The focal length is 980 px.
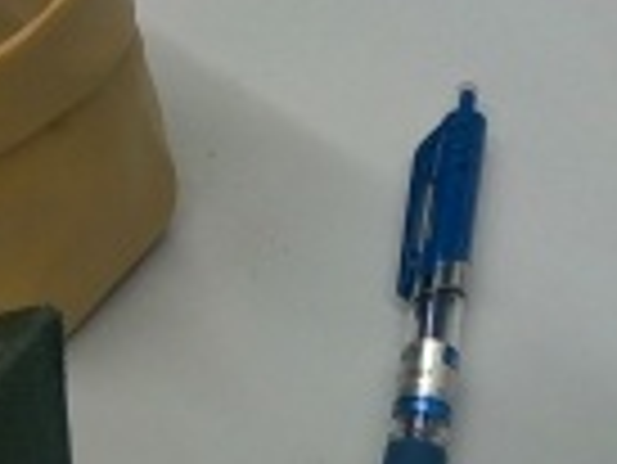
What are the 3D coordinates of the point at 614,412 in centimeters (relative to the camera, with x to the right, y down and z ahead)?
(6.1, 3.6, 18.9)

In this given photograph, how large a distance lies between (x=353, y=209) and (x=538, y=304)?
4.7 centimetres

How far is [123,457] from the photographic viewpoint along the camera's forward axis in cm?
18.9

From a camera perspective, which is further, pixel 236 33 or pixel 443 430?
pixel 236 33

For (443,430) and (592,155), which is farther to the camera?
(592,155)

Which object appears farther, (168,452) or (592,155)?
(592,155)

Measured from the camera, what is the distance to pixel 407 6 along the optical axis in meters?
0.265

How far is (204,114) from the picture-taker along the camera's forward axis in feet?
0.801

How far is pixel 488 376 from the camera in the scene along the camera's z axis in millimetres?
196

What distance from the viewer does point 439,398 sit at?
18.4 cm

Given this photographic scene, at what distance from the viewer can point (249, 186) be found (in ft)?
0.752

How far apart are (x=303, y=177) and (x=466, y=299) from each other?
0.162 feet

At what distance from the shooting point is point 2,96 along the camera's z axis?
5.94 inches

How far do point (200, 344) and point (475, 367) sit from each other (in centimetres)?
5.7

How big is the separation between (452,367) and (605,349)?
0.034 metres

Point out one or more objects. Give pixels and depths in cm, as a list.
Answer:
- blue pen (421,416): 18.1 cm

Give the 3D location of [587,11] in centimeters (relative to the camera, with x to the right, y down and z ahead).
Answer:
(7.4, -5.8, 26.0)

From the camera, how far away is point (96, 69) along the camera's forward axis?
0.542ft
